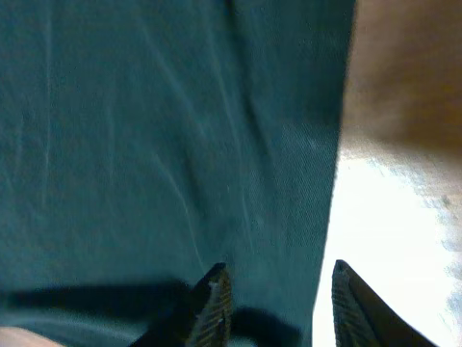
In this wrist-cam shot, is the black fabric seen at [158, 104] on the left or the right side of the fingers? left
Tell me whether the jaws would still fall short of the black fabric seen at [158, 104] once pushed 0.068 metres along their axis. Yes
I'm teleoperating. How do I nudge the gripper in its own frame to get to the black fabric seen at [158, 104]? 0.071 metres to the left, then 0.031 metres up, then 0.110 metres forward
